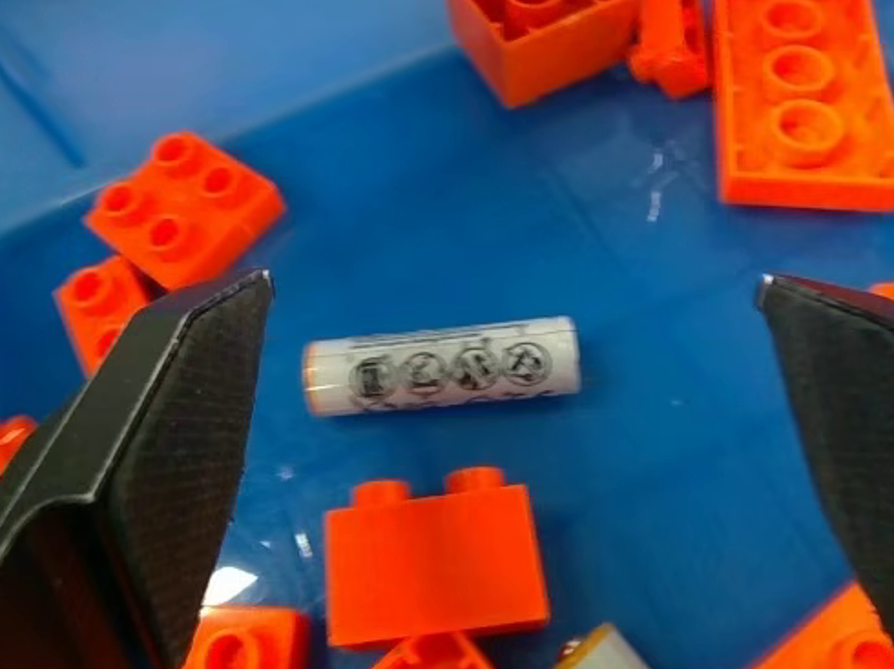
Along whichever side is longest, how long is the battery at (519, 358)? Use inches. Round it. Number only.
2
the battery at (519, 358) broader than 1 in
No
